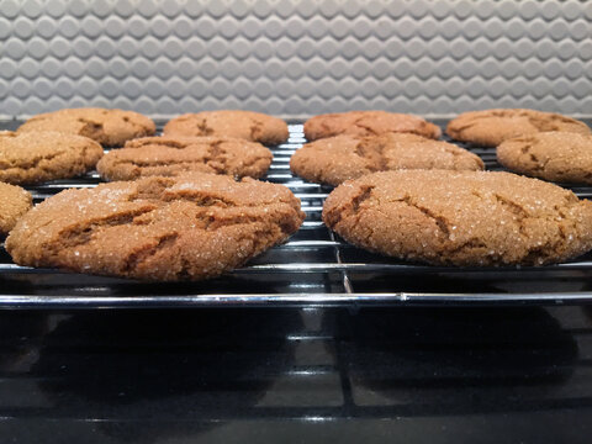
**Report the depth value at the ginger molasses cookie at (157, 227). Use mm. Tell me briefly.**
209 mm.

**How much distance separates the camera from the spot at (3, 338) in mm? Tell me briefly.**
Depth: 203 mm.

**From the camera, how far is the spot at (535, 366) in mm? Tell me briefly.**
Roughly 193 mm.

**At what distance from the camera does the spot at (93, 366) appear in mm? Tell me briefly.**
Its depth is about 193 mm.

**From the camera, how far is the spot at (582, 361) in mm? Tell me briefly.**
196 mm, roughly.

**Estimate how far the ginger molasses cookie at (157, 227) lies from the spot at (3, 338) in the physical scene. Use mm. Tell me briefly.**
That's roughly 47 mm.

